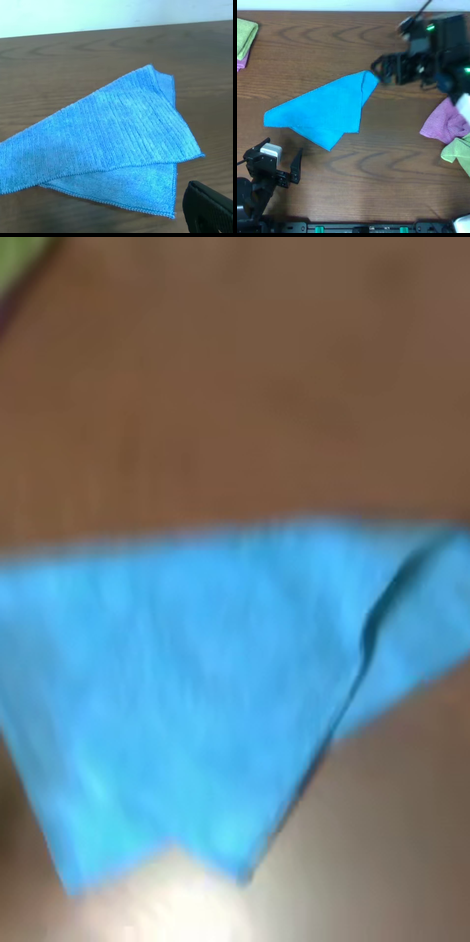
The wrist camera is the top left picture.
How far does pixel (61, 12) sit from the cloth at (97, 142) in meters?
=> 0.435
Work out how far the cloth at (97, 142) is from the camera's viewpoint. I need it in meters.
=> 0.296
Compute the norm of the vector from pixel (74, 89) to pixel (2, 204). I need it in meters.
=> 0.232
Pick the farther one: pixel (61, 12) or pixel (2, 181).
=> pixel (61, 12)
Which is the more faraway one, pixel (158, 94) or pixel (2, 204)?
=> pixel (158, 94)
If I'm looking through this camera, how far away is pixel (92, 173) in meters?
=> 0.260
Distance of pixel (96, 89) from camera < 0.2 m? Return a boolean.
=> False
